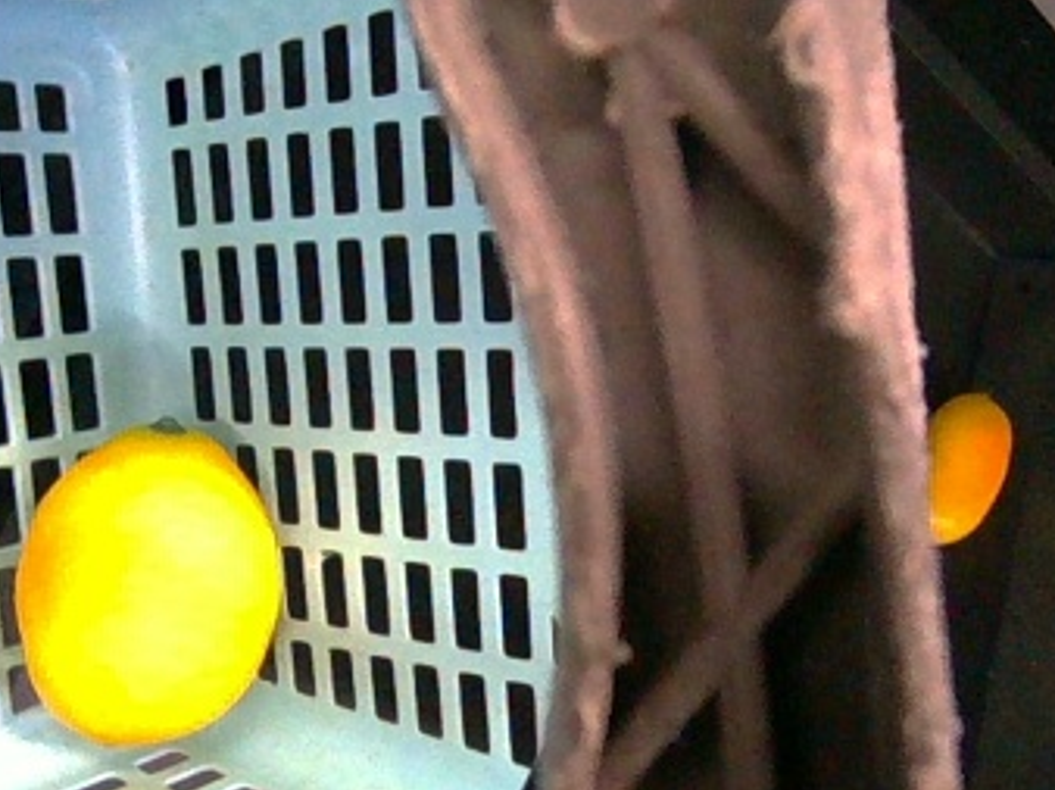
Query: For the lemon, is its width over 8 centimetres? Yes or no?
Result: no
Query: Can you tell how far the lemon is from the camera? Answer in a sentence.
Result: The image puts the lemon at a depth of 30 centimetres.
